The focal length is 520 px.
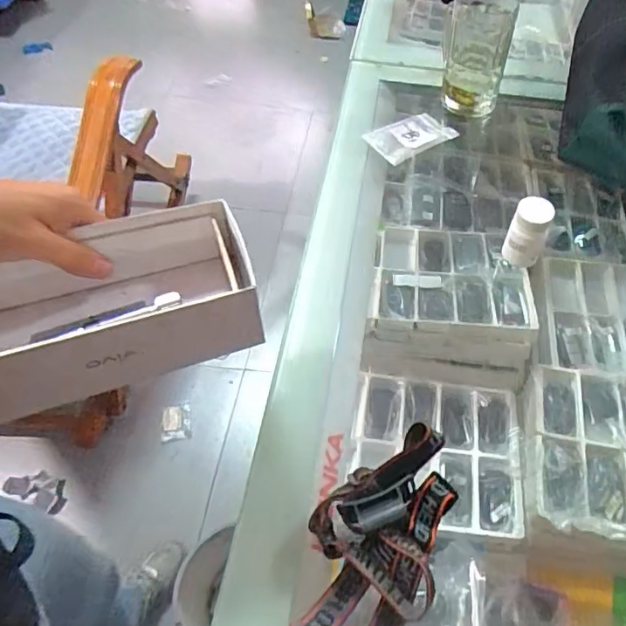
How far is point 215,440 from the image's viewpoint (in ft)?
4.391

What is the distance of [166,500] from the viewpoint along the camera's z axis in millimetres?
1282

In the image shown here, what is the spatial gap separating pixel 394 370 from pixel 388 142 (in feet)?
0.936

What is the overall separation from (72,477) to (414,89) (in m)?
1.136

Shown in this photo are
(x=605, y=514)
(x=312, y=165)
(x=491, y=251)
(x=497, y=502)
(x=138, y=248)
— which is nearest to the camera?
(x=138, y=248)

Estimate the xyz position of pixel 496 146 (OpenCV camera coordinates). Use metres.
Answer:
(0.295, -0.269, 0.792)

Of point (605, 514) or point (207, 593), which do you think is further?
point (207, 593)

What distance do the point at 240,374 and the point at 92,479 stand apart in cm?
38.8

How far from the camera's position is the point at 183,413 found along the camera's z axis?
4.582 feet

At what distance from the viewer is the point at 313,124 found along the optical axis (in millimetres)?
1923

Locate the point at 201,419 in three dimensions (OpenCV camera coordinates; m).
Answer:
(-0.261, 0.256, 1.376)

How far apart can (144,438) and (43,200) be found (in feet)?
3.612

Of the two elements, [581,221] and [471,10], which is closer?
[471,10]

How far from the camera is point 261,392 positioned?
1.408 m

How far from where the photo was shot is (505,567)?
1.814 ft

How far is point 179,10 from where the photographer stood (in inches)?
98.56

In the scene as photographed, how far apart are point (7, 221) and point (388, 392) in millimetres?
451

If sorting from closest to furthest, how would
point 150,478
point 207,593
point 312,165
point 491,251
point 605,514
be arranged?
1. point 605,514
2. point 491,251
3. point 207,593
4. point 150,478
5. point 312,165

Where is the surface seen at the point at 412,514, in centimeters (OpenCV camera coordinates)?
(7.1, 14.0, 37.1)

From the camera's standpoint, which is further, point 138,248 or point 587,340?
point 587,340

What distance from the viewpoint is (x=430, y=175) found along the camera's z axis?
74.2 cm

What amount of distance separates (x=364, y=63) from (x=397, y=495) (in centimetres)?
61.9

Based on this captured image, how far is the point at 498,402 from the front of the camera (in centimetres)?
63.3
